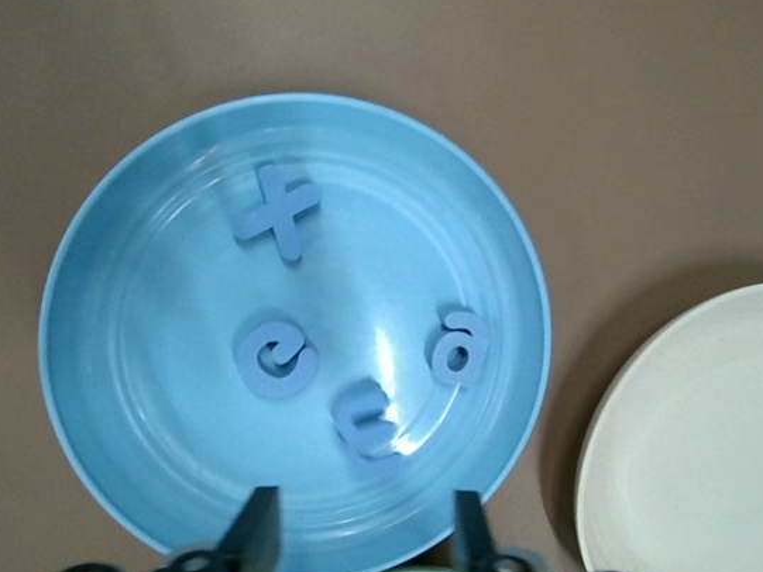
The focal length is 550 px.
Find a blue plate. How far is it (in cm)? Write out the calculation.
Location: (114, 406)
Edges: (52, 265), (539, 409)
Span in the image = √((539 − 52)² + (409 − 265)²) = 508 px
Actual span ≈ 19.2 cm
Distance = focal length × actual span / span in the image = 550 × 19.2 / 508 = 20.8 cm
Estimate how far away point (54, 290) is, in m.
0.187
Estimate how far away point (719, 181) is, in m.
0.265
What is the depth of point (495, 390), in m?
0.243
